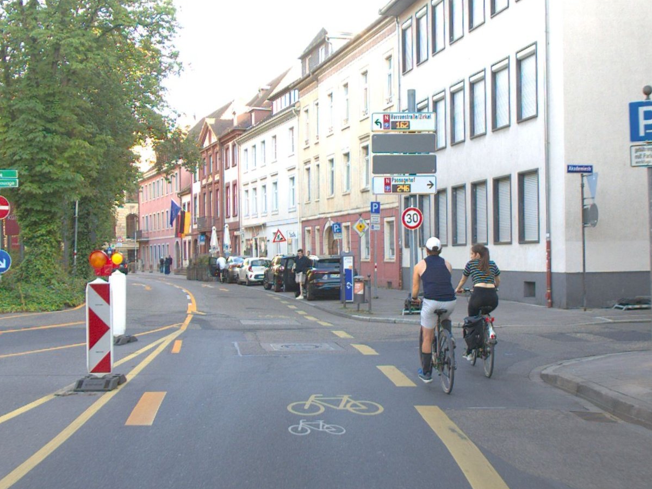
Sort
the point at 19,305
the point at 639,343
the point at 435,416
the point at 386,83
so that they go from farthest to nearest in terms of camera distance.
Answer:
1. the point at 386,83
2. the point at 19,305
3. the point at 639,343
4. the point at 435,416

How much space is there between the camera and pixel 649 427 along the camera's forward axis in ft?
27.2

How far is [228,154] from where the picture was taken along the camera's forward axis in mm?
73984

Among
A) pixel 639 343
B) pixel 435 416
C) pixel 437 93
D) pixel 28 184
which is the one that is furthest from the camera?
pixel 437 93

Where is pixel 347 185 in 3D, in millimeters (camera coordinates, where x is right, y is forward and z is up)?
(1130, 45824, 2920)

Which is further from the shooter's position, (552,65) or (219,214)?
(219,214)

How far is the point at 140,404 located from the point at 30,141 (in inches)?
690

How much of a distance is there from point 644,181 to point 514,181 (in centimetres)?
408

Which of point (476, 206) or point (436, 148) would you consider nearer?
point (476, 206)

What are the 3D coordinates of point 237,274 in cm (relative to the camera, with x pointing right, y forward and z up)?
(-526, 5228, -171)

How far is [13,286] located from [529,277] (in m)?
14.6

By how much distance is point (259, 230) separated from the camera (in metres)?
64.4

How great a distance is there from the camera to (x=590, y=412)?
29.9ft

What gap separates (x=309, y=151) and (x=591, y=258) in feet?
100

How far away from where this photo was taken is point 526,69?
26.3 metres

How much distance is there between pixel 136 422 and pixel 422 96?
28.2 m

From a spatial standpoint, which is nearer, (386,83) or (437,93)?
(437,93)

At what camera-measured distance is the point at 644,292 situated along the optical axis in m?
24.0

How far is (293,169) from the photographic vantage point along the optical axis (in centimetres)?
5648

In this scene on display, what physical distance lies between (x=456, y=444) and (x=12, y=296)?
18.6 m

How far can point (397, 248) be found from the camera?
3828 cm

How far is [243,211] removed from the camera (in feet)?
224

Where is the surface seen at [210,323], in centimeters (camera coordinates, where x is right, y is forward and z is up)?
(-266, 2021, -172)
